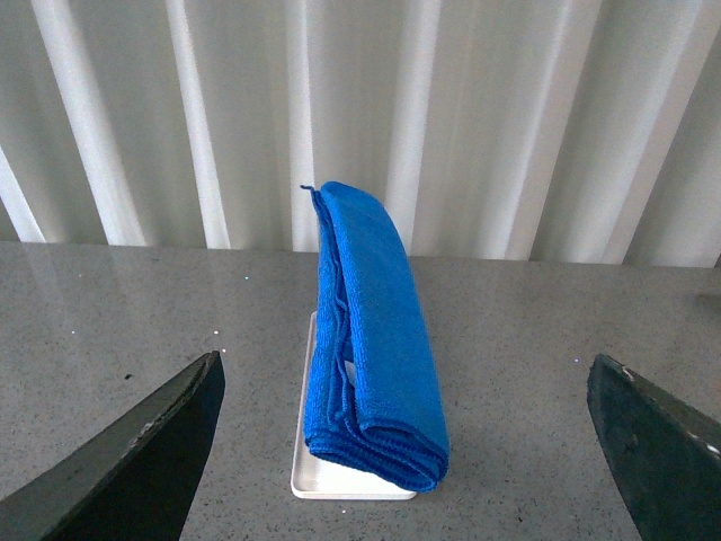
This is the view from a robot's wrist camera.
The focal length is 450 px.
[INFO] end effector lateral offset to the white stand seen at <310, 475>: left: 51 millimeters
[INFO] remaining fingertip advance to the white stand seen at <310, 475>: 169 millimeters
[INFO] Euclidean distance to the towel seen at <377, 327> from fingertips: 230 millimeters
[INFO] fingers-to-white stand seen at <310, 475> vertical offset, tool frame: down: 267 millimeters
